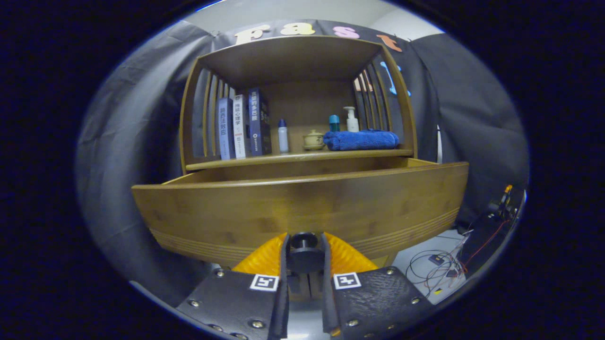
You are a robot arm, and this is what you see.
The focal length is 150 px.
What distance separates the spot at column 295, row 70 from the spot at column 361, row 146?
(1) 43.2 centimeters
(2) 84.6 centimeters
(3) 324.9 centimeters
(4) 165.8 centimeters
1

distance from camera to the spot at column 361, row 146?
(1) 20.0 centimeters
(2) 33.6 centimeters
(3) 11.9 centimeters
2

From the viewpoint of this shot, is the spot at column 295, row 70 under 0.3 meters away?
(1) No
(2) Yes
1

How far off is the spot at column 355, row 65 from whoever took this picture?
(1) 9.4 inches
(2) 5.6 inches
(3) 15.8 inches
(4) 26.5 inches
3

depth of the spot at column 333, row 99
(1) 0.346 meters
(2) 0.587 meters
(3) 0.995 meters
2

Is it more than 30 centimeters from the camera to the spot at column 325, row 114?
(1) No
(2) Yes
2

